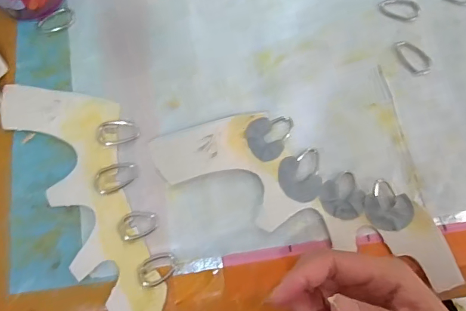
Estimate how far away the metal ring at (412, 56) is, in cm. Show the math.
Endpoints: (397, 42), (428, 73)
Real size ~ 3.7 cm
Size in pixels = sqrt((428 - 397)**2 + (73 - 42)**2) = 44 px
Focal length ~ 410 px
Distance = focal length * real size / size in pixels = 410 * 3.7 / 44 = 34.5 cm
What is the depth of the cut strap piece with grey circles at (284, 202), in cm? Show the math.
Endpoints: (159, 137), (463, 285)
Real size ~ 25.5 cm
Size in pixels = sqrt((463 - 159)**2 + (285 - 137)**2) = 338 px
Distance = focal length * real size / size in pixels = 410 * 25.5 / 338 = 30.9 cm
